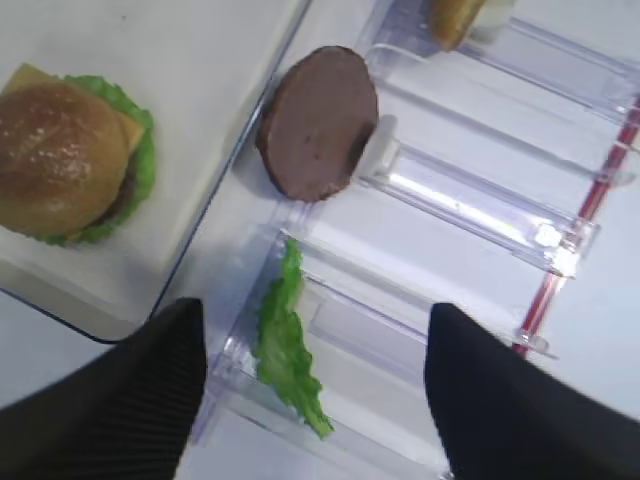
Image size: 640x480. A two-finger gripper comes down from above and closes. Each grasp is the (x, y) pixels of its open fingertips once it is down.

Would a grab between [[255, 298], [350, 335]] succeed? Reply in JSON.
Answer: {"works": true}

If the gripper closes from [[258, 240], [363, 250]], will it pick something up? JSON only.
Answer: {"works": false, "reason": "misses"}

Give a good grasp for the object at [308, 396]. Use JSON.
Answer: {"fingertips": [[256, 324], [343, 352]]}

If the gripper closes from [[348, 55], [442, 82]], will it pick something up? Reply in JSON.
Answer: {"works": false, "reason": "misses"}

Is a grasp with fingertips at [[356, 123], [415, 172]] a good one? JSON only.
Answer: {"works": true}

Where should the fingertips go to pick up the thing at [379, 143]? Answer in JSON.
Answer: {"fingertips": [[351, 145], [409, 173]]}

